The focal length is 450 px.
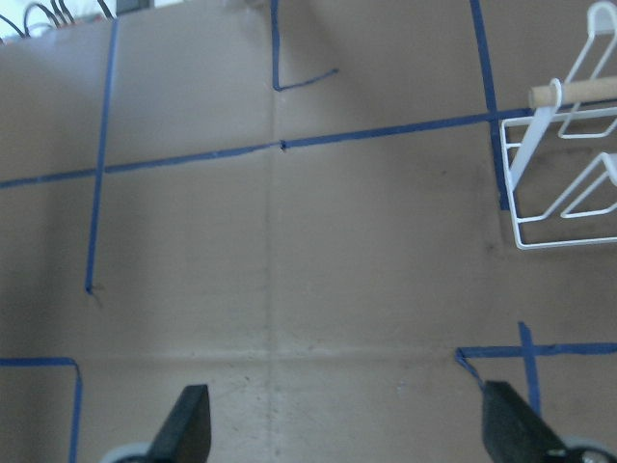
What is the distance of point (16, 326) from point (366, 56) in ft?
1.80

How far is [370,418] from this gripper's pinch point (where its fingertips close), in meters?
0.30

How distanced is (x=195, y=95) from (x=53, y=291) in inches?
12.06

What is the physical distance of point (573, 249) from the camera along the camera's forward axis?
16.64 inches

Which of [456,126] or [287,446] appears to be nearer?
[287,446]

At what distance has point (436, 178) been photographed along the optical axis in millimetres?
473

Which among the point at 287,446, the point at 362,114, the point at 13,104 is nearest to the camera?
the point at 287,446

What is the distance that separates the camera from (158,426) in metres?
0.48

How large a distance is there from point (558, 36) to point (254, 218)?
0.38 metres

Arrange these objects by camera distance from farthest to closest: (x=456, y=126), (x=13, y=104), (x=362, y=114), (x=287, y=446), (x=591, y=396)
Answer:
(x=13, y=104) → (x=362, y=114) → (x=456, y=126) → (x=287, y=446) → (x=591, y=396)

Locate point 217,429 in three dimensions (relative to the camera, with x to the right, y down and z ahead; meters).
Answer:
(-0.097, 0.207, 0.467)

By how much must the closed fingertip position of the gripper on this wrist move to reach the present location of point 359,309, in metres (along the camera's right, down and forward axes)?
(0.038, 0.022, 0.301)

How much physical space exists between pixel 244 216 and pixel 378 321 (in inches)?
7.59

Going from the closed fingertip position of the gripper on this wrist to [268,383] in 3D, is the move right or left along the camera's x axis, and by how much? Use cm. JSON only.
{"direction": "left", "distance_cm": 5.5}

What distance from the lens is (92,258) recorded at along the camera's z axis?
56.0 centimetres

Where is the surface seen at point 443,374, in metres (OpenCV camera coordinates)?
(0.127, 0.136, 0.425)

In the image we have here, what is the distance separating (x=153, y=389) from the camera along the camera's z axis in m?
0.50

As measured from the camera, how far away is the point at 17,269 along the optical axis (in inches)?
23.11

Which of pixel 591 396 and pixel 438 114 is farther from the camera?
pixel 438 114

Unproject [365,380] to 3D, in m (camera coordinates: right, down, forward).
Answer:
(0.055, 0.147, 0.442)

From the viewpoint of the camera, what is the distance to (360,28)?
54.0 centimetres

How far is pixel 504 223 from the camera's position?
0.44m

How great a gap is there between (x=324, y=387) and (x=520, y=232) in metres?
0.25

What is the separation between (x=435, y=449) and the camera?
41.2cm

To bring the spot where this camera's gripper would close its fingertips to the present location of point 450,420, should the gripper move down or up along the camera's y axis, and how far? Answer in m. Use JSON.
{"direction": "down", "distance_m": 0.117}

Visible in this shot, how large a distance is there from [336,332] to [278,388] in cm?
8.4

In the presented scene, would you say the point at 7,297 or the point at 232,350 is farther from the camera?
the point at 7,297
